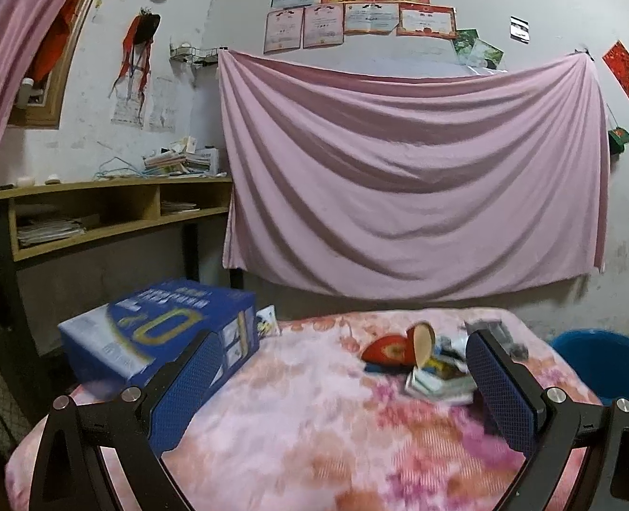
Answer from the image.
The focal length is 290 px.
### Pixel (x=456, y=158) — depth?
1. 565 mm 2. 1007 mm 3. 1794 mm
2

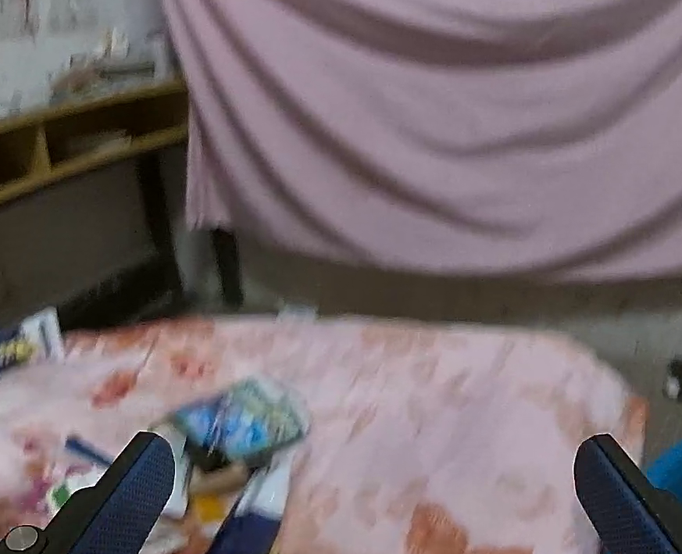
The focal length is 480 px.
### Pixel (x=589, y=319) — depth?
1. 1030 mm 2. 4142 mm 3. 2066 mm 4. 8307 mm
1

